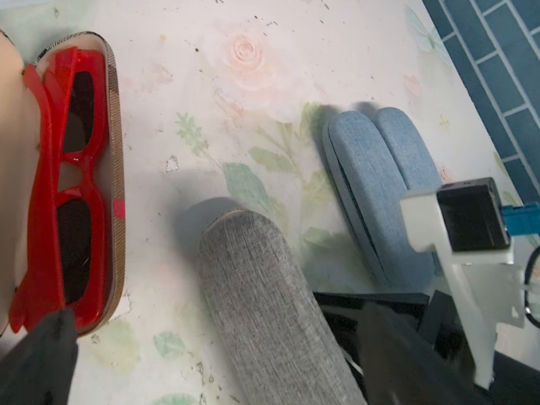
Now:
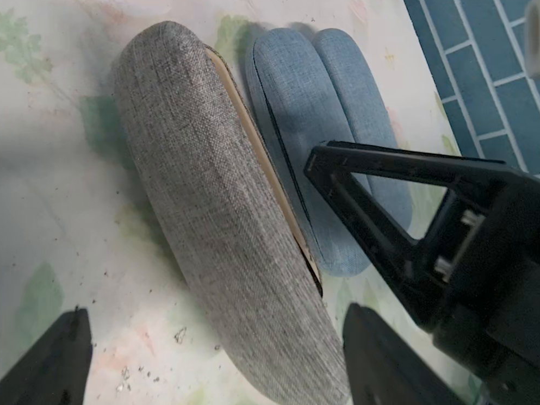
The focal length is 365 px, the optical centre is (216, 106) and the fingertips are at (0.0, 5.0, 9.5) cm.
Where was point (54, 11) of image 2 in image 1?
[206, 111]
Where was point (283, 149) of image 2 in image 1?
[352, 195]
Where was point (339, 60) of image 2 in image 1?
[394, 132]
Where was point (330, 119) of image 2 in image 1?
[388, 178]
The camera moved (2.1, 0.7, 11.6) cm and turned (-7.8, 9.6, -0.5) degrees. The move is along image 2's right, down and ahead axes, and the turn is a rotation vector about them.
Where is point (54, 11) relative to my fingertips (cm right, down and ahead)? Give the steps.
In image 1: (206, 111)
Lens distortion: small
Without the rotation = (206, 111) rotated by (7.8, -9.6, 0.5) degrees = (144, 60)
Parallax in x = 144 - 54 = 90 px
Pixels from centre = 144 - 216 = -72 px
Depth = (focal length * move right - pixels from centre * move ahead) / parallax = (365 * 2.1 - (-72) * 11.6) / 90 = (766.5 - (-835.2)) / 90 = 1601.7 / 90 = 17.8 cm
Right of the camera ≈ -7.9 cm
Down from the camera ≈ -4.4 cm
From the fingertips = (right, down, depth) - fingertips = (-7.9, -4.4, 17.8) - (0.0, 5.0, 9.5) = (-7.9, -9.4, 8.3) cm
Between the fingers? no
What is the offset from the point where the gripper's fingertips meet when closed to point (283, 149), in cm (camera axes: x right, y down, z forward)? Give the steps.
In image 1: (352, 195)
Lens distortion: small
Without the rotation = (352, 195) rotated by (7.8, -9.6, 0.5) degrees = (283, 142)
Parallax in y = 142 - 149 = -7 px, too small to triangulate
Depth ≈ 23.1 cm
Right of the camera ≈ 4.2 cm
Down from the camera ≈ 2.5 cm
From the fingertips = (right, down, depth) - fingertips = (4.2, 2.5, 23.1) - (0.0, 5.0, 9.5) = (4.2, -2.5, 13.6) cm
Between the fingers? no
